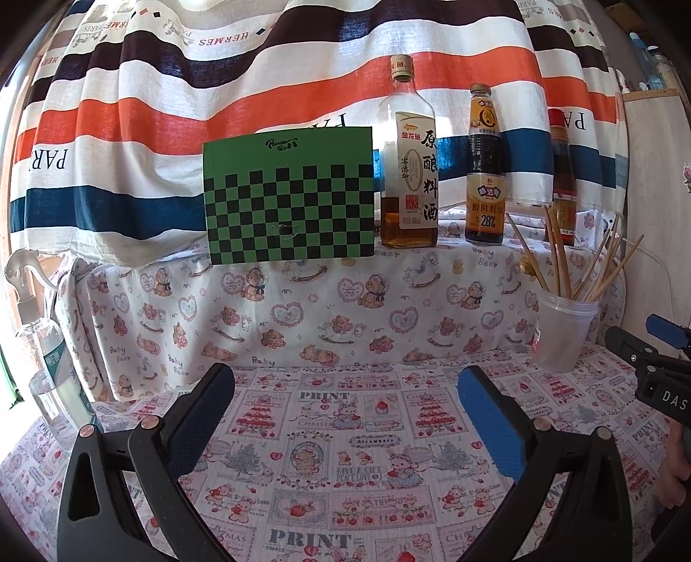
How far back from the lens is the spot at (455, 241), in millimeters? Roughly 352 mm.
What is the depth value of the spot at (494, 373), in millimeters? Roughly 284 mm from the viewpoint.
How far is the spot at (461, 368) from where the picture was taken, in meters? Roughly 0.304 m from the viewpoint.
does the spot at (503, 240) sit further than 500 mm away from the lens no
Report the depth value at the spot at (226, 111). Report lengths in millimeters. It's roughly 269 mm from the lens.
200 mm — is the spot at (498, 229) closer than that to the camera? no
